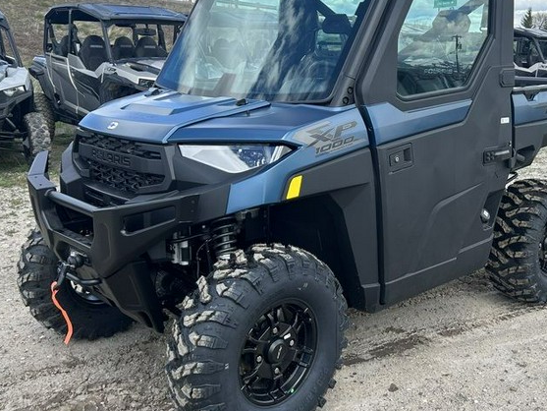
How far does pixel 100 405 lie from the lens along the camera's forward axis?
11.3 ft

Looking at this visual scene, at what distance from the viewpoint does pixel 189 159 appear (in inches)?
114

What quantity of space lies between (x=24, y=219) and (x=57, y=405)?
367cm

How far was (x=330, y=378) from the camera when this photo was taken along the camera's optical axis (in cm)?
319

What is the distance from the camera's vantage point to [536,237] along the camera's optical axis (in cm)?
420

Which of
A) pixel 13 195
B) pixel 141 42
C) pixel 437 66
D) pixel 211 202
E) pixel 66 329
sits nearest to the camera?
pixel 211 202

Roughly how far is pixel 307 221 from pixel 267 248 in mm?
447

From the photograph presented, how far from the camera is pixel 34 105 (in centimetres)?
933

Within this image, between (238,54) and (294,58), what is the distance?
0.38 metres

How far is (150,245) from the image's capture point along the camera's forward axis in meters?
2.85

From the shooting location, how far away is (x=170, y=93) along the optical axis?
3.61m

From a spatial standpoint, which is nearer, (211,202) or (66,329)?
(211,202)

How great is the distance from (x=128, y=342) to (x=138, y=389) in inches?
22.5

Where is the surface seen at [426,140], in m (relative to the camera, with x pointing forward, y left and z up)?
(3.32, -0.80, 0.34)

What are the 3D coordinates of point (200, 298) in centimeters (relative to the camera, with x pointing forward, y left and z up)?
(284, 30, -39)

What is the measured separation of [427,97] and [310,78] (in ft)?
2.13

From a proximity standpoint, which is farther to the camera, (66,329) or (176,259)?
(66,329)

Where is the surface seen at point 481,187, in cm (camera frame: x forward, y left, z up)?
(371, -121, 10)

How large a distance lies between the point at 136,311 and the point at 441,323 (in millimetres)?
2035

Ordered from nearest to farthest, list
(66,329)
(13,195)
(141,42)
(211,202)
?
1. (211,202)
2. (66,329)
3. (13,195)
4. (141,42)

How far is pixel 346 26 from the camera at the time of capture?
315cm

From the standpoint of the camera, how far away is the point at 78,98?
10.4 meters

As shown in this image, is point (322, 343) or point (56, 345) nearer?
point (322, 343)
